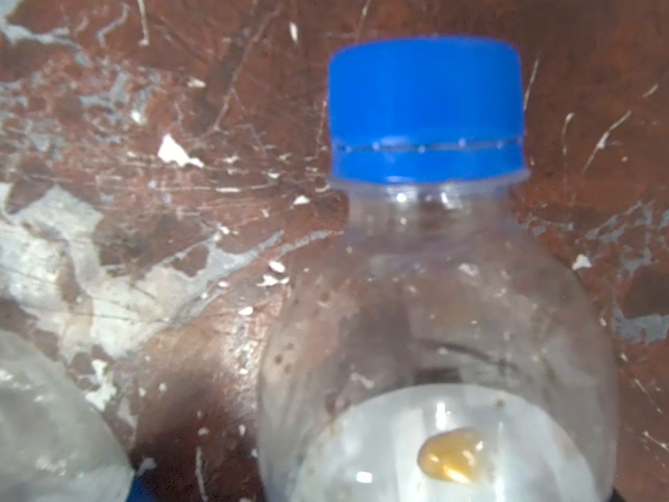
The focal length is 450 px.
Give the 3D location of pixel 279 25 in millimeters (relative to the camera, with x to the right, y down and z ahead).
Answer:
(-11, -45, 100)

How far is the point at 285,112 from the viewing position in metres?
0.10

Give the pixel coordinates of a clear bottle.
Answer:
(437, 384)

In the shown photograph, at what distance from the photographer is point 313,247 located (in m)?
0.11

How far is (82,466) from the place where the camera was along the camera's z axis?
10.4 cm

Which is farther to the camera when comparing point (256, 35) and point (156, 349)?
point (156, 349)

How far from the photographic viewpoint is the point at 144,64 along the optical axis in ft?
0.35

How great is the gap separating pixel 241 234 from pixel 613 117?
0.298ft

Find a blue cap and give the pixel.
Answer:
(427, 106)

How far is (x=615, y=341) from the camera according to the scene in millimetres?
107

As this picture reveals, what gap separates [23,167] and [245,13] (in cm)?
5.8

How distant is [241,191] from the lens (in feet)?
0.36

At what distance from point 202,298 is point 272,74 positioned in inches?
2.03

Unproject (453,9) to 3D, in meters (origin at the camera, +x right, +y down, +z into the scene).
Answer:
(0.026, -0.049, 0.093)

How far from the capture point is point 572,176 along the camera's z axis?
0.10 meters

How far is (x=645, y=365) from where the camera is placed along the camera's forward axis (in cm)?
10.7

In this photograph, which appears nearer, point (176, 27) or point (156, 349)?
point (176, 27)

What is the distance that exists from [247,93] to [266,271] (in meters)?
0.04
